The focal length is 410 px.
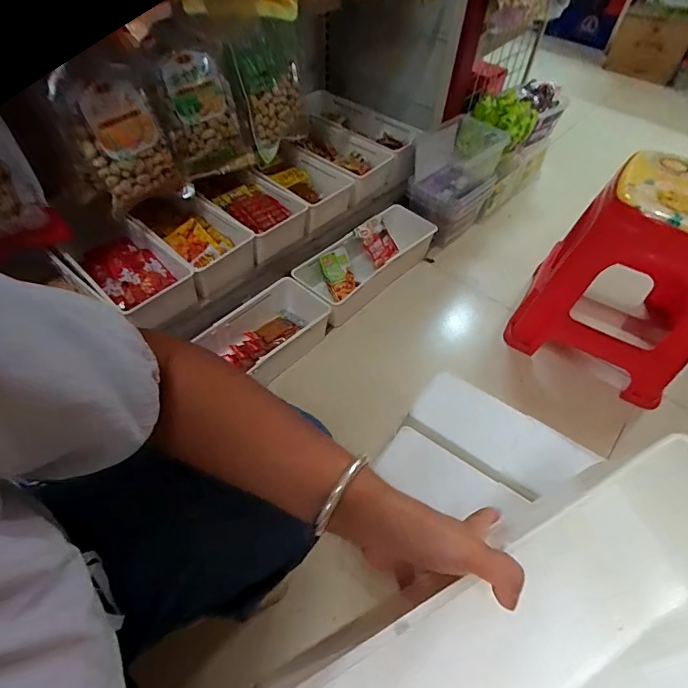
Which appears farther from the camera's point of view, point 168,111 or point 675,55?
point 675,55

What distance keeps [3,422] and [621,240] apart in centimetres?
84.8

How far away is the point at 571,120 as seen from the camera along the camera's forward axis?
1666mm

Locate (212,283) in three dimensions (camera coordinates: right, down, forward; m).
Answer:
(-0.243, -0.112, 0.764)

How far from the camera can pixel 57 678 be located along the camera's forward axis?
0.632ft

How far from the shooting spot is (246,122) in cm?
77.0

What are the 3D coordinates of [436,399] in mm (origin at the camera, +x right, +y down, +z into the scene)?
(156, 93, 699)

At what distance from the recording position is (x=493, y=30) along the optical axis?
3.321 feet

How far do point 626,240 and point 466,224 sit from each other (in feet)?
1.566

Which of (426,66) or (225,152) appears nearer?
(225,152)

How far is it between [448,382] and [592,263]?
351 mm

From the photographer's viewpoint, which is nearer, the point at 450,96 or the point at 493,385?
the point at 493,385

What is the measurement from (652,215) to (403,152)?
1.823 feet

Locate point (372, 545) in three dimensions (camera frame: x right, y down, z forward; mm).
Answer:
(19, 136, 278)

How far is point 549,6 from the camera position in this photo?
1.047m

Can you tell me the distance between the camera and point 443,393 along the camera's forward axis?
69.9 cm

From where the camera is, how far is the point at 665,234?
0.671 meters

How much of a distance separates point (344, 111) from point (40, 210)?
879 millimetres

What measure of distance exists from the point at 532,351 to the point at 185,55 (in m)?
0.838

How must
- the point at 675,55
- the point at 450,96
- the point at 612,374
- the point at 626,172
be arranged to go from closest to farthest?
the point at 626,172, the point at 612,374, the point at 450,96, the point at 675,55

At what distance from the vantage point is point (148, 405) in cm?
26.5

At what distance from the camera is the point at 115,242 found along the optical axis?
2.538 feet

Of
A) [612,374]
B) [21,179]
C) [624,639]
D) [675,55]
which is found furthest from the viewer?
[675,55]
